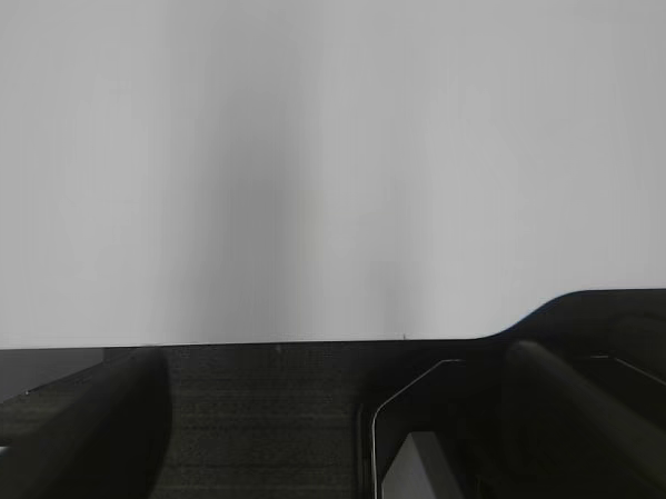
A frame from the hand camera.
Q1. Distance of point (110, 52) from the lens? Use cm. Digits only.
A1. 31.3

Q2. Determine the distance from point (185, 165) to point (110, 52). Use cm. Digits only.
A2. 8.1

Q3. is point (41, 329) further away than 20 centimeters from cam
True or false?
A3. true

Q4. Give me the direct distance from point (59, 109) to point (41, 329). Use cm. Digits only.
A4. 12.5

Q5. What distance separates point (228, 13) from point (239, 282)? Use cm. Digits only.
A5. 15.6

